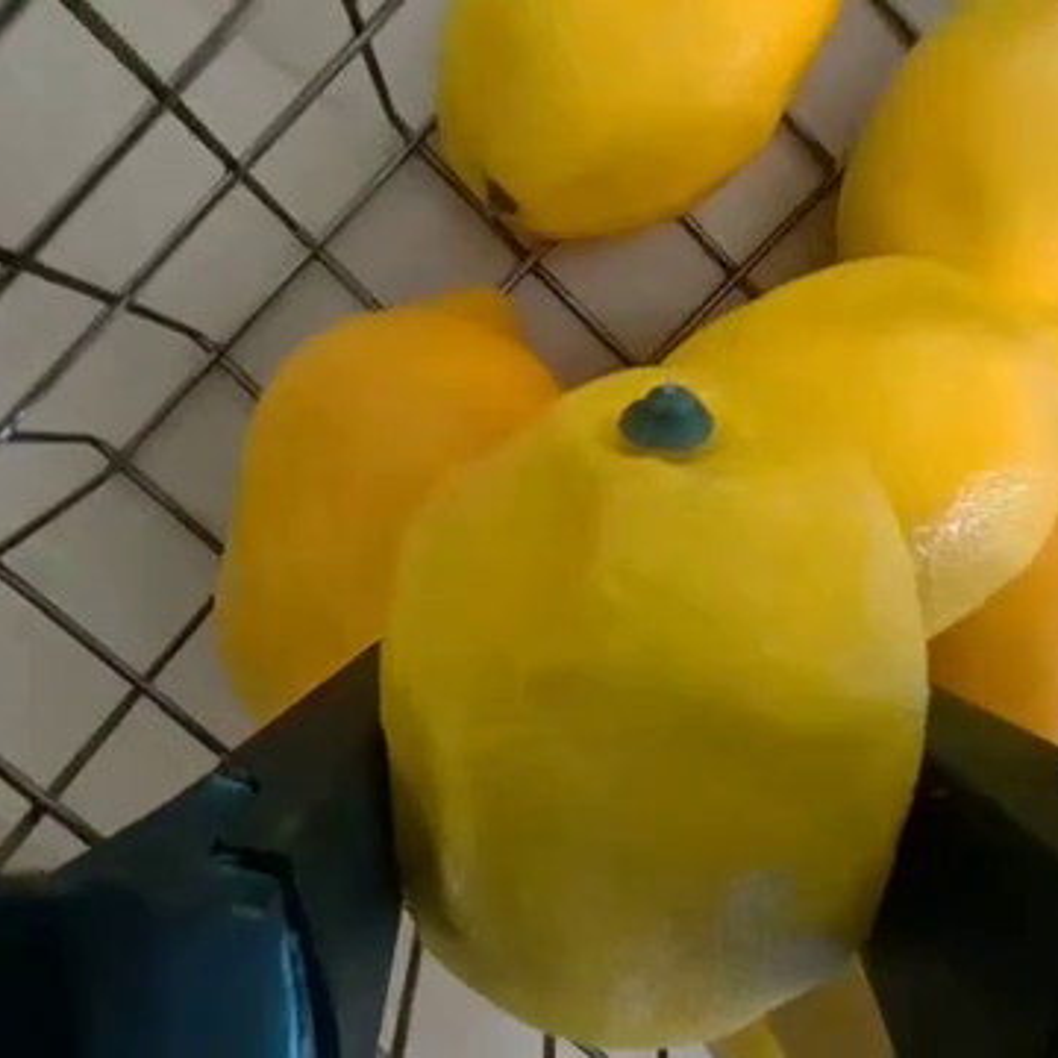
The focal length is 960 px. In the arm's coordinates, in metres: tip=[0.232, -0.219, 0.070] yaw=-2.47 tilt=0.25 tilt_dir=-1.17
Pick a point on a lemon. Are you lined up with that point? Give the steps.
Lemon: at (656, 706)
Going straight down, the gripper lands at: (603, 687)
Offset right in the image ≈ -0.001 m
Offset up in the image ≈ 0.008 m
Image right, in the arm's axes = (cos(yaw), sin(yaw)) = (cos(-2.47), sin(-2.47)) = (-0.783, -0.622)
Image up, in the arm's axes = (-sin(yaw), cos(yaw)) = (0.622, -0.783)
Move = offset right * image right + offset up * image up = -0.001 * (-0.783, -0.622) + 0.008 * (0.622, -0.783) = (0.006, -0.006) m
Target = tip + move = (0.232, -0.219) + (0.006, -0.006) = (0.238, -0.225) m
Distance to move = sqrt(0.006^2 + (-0.006)^2) = 0.008 m
Lined up (within 0.02 m)? 0.008 < 0.02, so yes
